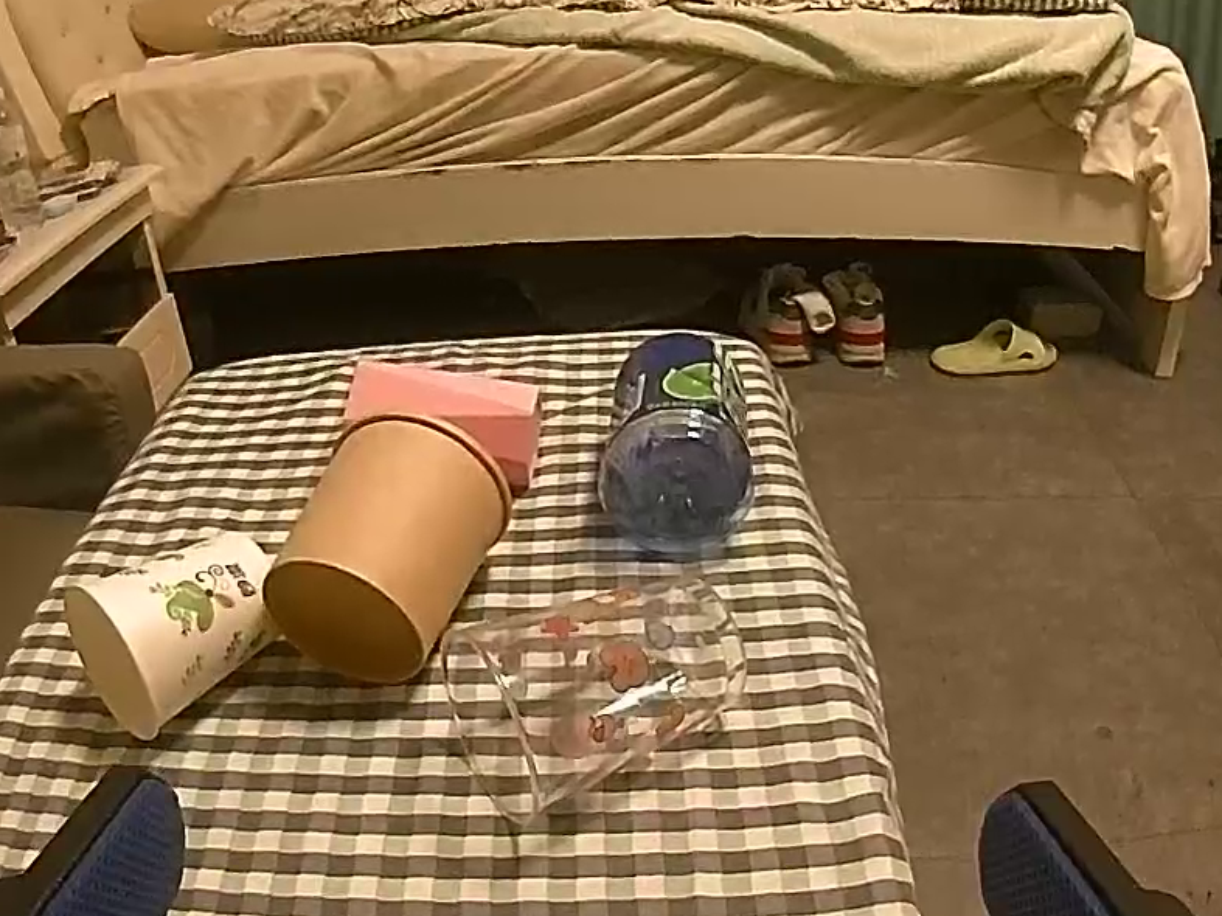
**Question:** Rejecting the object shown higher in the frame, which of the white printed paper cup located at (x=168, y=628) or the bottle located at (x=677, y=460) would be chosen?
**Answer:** The white printed paper cup.

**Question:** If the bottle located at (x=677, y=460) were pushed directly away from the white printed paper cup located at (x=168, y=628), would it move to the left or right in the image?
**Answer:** Right.

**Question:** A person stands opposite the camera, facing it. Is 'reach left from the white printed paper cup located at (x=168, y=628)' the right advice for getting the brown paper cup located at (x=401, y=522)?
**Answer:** Yes.

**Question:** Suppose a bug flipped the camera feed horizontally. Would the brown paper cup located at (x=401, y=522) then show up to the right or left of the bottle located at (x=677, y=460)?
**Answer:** Right.

